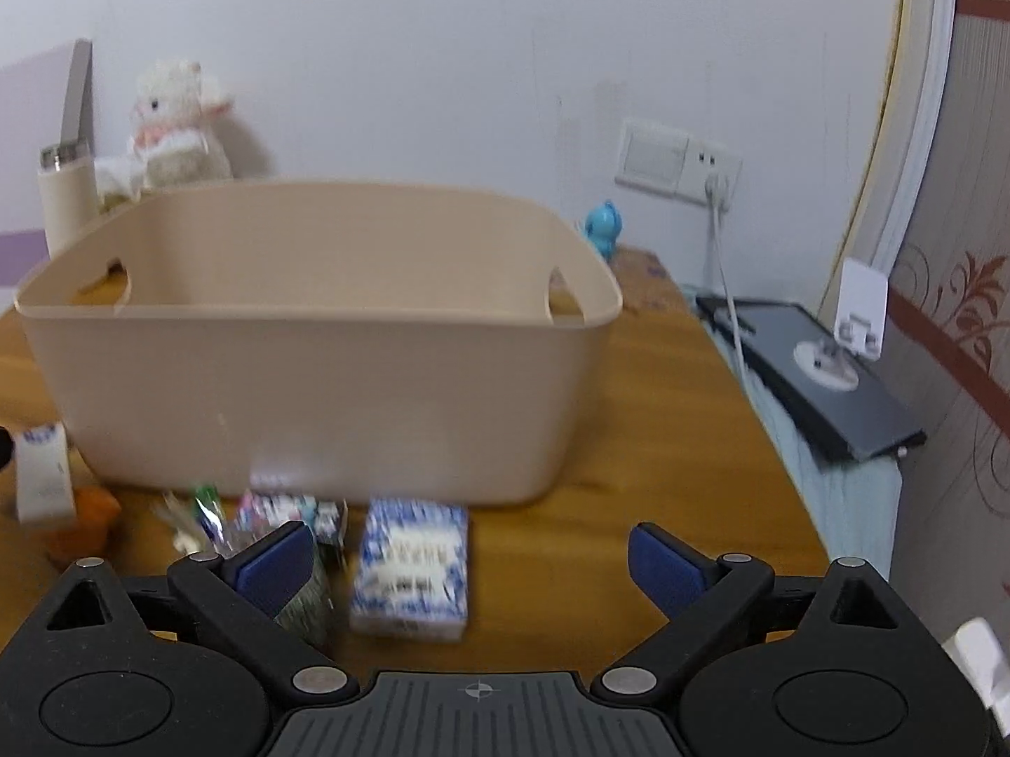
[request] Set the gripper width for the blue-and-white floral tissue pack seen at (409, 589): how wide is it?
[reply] I'd estimate 0.045m.
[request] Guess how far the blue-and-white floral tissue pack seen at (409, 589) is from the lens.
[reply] Depth: 0.203m.
